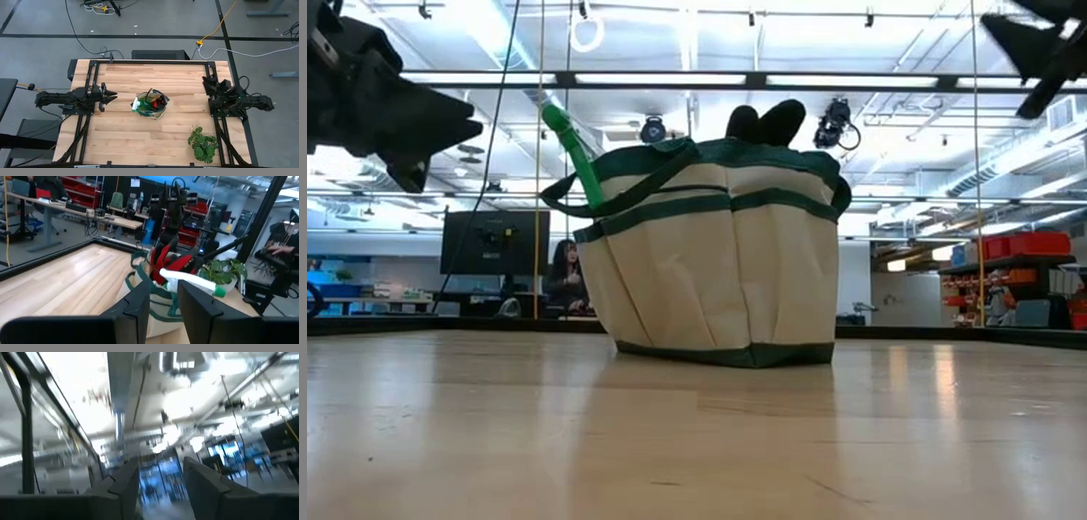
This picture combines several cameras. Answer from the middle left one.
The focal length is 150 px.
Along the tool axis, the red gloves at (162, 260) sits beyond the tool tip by twenty-one centimetres.
